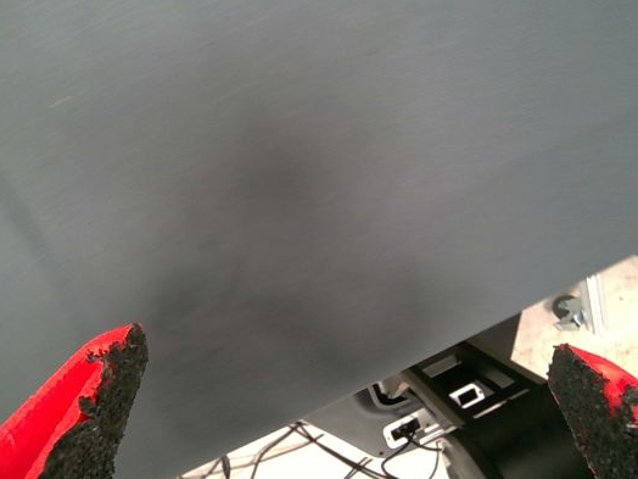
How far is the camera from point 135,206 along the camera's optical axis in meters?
0.143

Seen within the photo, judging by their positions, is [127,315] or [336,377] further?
[336,377]

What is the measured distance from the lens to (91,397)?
7.4 cm

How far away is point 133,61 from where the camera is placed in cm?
13.1

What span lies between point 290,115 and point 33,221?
8.3 centimetres

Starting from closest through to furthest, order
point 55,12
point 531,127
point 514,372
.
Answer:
point 55,12, point 531,127, point 514,372

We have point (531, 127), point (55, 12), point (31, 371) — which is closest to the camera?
point (55, 12)

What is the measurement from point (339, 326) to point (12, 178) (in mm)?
115

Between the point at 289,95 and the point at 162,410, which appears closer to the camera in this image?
the point at 289,95

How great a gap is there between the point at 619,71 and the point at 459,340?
11.6cm

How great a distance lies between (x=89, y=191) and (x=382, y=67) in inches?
3.85

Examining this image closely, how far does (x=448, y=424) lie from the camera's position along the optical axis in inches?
21.69

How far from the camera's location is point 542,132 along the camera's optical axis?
6.79 inches

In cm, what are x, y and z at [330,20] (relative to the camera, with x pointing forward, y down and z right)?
(14.2, -6.6, 0.3)

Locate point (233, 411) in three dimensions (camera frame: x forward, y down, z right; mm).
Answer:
(174, 63, -32)

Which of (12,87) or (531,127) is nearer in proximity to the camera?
(12,87)

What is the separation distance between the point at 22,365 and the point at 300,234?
99 millimetres

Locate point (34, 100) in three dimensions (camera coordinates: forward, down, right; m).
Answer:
(0.127, -0.038, -0.078)

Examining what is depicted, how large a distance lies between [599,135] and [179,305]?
0.543 feet

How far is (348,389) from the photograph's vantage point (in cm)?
18.4

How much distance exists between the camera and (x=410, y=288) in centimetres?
17.8

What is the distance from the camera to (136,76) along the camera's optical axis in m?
0.132

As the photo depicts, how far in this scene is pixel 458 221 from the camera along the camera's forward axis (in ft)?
0.572
